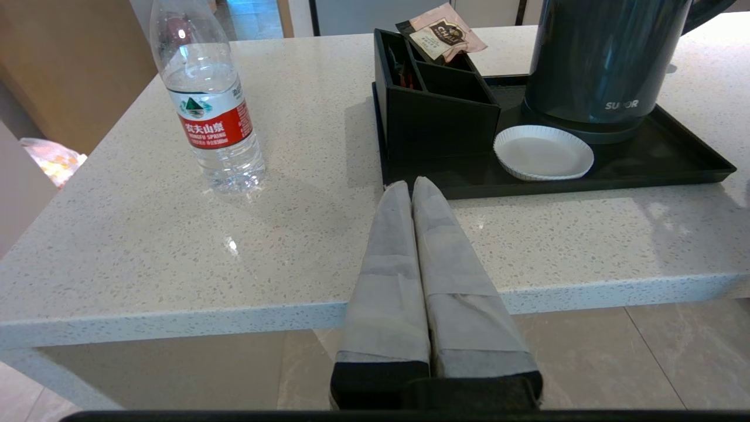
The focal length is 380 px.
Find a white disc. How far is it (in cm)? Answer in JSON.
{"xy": [544, 152], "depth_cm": 43.8}
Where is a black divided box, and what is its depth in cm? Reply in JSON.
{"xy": [437, 99], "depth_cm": 38.1}
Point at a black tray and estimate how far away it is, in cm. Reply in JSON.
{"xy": [692, 155], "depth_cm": 42.8}
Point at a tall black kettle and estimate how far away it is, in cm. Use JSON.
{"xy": [592, 59], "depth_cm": 39.5}
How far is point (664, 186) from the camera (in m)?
0.397
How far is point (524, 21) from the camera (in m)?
1.833
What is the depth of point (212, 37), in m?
0.312
